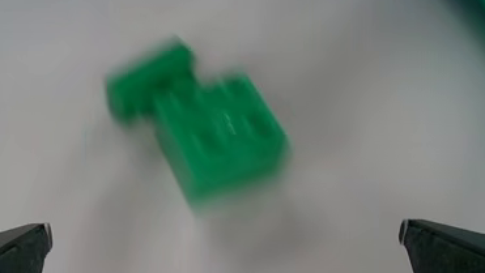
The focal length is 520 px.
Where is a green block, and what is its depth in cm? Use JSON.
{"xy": [221, 137], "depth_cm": 15.8}
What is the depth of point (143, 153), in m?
0.17
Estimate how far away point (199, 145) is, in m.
0.16
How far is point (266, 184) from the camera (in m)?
0.17
